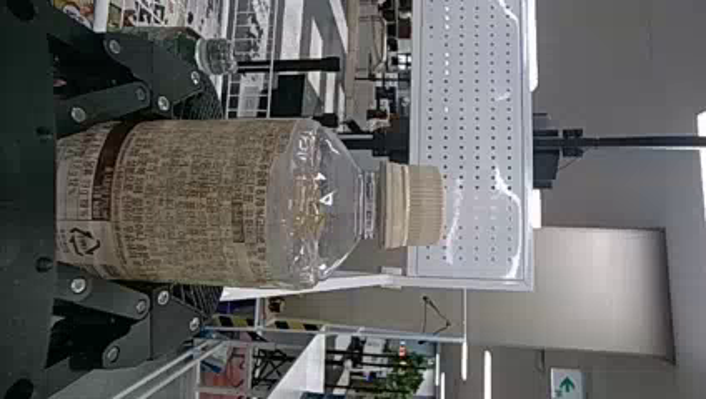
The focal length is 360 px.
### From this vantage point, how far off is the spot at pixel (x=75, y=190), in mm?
around 105 mm

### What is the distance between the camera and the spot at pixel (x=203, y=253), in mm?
around 107 mm

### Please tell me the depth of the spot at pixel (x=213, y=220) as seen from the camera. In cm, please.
around 10.3 cm

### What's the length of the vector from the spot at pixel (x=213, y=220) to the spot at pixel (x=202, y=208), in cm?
around 0.5 cm

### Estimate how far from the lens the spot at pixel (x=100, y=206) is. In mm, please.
around 106 mm

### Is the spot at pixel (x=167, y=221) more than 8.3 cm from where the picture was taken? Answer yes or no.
yes

